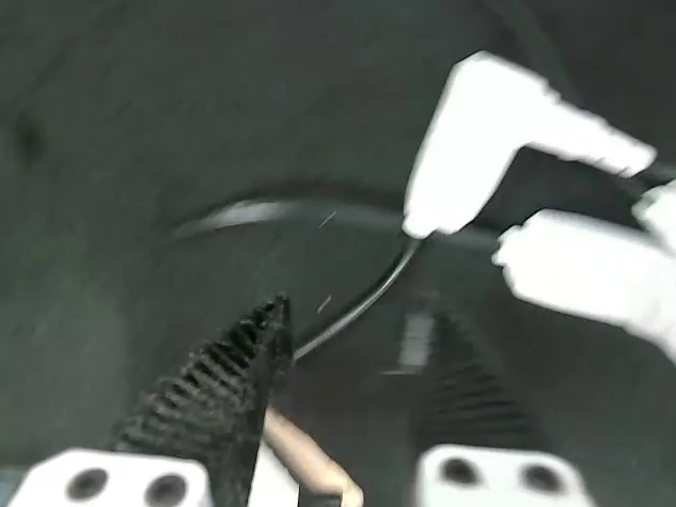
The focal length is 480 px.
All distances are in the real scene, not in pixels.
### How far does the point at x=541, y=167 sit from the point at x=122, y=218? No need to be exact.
~15cm

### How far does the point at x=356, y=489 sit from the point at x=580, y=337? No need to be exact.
~12cm

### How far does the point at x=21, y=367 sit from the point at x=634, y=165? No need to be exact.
~25cm

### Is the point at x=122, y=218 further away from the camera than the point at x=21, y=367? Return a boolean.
False

